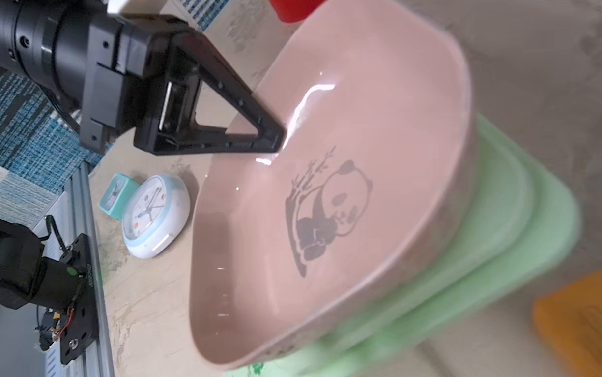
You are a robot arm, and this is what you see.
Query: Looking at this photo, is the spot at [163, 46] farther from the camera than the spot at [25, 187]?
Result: No.
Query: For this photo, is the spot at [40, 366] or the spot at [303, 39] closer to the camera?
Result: spot at [303, 39]
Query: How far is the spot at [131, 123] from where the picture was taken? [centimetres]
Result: 17.7
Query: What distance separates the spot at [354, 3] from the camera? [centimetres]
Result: 16.7
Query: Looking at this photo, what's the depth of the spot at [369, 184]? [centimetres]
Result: 16.9
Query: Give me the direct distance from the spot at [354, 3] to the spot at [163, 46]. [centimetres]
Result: 9.4
